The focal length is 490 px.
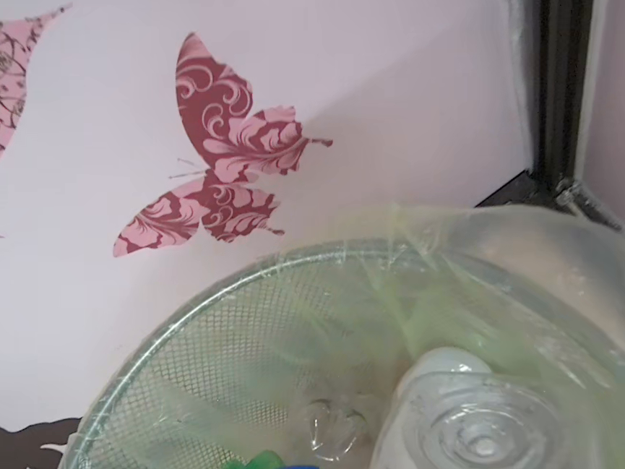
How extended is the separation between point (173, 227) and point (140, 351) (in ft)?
0.613

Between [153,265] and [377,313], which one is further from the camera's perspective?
[153,265]

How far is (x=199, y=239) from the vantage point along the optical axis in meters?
0.417

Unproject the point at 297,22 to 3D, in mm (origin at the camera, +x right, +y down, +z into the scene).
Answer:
(-9, -125, 324)

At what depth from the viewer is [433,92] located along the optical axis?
1.350 feet

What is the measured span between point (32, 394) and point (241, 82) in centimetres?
33.6

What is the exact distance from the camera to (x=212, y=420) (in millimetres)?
256

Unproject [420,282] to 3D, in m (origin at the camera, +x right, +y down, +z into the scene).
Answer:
(0.044, 0.019, 0.196)

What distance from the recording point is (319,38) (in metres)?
0.338

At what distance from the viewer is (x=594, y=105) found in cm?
41.6

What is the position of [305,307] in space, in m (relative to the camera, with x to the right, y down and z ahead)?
(-0.003, 0.034, 0.234)

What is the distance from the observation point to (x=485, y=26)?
15.27 inches

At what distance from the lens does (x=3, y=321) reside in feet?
1.261

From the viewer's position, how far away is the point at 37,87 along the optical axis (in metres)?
0.284

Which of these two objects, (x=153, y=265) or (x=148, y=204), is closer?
(x=148, y=204)

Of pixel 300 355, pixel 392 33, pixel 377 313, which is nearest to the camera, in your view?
pixel 377 313

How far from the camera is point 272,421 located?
0.920 ft

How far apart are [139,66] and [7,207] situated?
0.123 m

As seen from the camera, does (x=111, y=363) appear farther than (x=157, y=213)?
Yes

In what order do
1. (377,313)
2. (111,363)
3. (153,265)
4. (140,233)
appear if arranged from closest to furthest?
(377,313) < (140,233) < (153,265) < (111,363)

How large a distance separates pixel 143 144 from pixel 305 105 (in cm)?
11.7

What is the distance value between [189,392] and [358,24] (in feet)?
0.815

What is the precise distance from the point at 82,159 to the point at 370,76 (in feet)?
0.684
